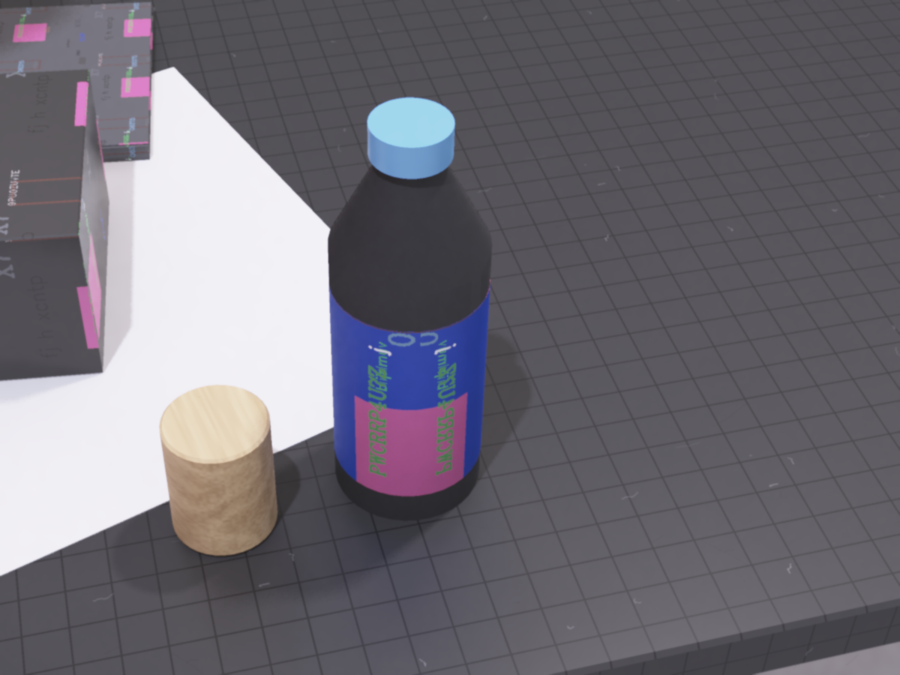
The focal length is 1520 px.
dist the bottle at (409, 321) to the cylinder at (219, 469)?
Answer: That's roughly 9.3 centimetres.
How distant is pixel (536, 568) from pixel (484, 205)?
Answer: About 23.6 centimetres.
Estimate the true distance between pixel (187, 520) and pixel (636, 538).
Answer: Approximately 17.9 centimetres.
